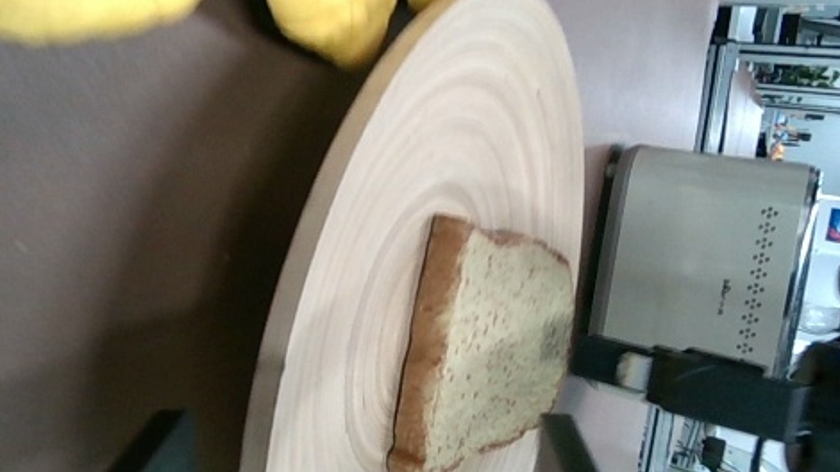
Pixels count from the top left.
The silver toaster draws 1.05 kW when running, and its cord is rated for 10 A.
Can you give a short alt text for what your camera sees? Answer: Slice of bread near a silver toaster
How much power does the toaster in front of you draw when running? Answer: The toaster draws 1.05 kW when running.
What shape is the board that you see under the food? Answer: It is round, like a flat disc.
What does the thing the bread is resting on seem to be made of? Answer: Light-coloured wood
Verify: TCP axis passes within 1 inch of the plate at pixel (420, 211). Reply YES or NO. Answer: NO
